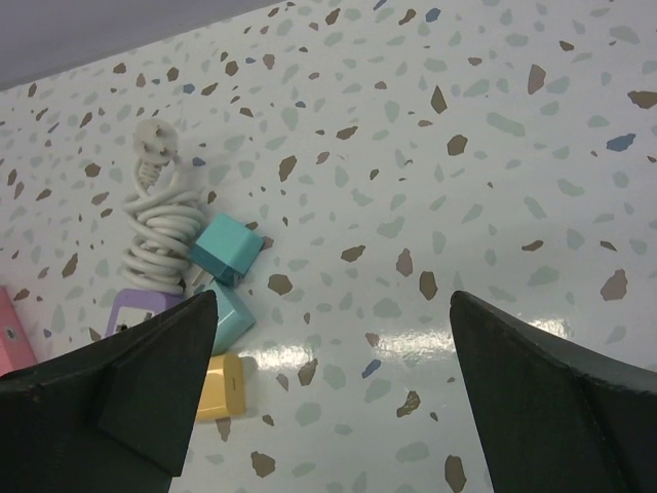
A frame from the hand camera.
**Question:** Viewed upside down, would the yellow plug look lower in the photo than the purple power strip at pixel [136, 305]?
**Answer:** No.

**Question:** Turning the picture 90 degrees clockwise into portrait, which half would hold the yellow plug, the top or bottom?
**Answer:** Top.

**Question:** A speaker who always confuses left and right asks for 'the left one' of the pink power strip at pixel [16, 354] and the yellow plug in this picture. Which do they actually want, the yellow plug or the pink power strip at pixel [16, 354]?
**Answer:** The yellow plug.

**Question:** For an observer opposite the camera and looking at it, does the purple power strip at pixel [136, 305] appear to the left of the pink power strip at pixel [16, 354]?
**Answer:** Yes.

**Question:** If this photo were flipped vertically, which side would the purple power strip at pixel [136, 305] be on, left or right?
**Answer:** Left.

